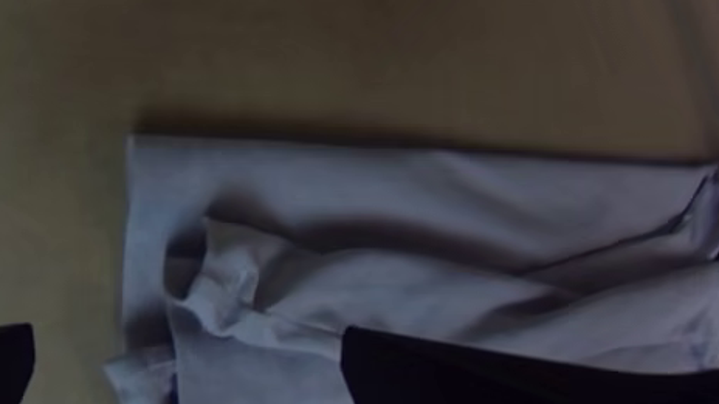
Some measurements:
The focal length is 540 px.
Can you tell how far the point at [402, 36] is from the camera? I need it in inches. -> 9.9 inches
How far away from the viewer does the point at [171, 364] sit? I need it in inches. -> 6.5 inches
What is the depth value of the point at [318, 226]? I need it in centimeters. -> 20.8 centimeters
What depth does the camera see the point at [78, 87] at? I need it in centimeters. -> 16.9 centimeters
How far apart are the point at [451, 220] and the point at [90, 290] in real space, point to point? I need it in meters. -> 0.155 meters
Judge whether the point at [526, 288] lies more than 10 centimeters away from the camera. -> yep
